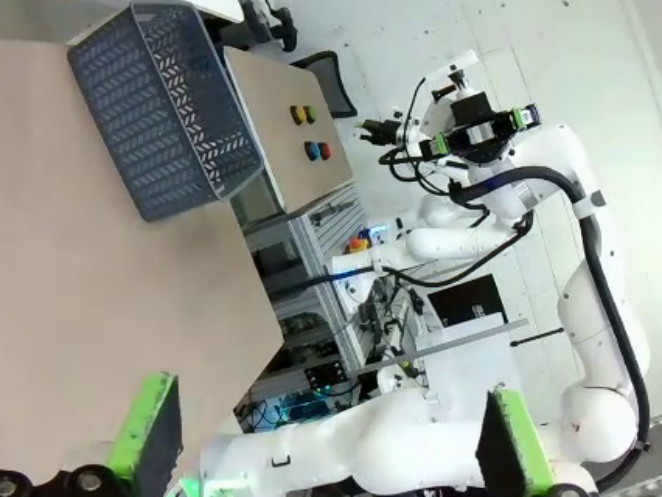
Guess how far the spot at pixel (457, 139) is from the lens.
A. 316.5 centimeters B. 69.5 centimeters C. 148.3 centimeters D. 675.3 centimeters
B
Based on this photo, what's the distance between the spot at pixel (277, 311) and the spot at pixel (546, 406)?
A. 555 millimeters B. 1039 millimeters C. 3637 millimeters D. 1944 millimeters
D
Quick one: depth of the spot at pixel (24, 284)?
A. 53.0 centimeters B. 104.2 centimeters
A
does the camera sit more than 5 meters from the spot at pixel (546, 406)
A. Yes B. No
B
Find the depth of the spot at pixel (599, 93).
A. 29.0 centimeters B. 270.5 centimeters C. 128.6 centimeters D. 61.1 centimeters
B
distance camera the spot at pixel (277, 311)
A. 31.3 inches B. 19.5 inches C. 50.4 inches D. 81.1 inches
D
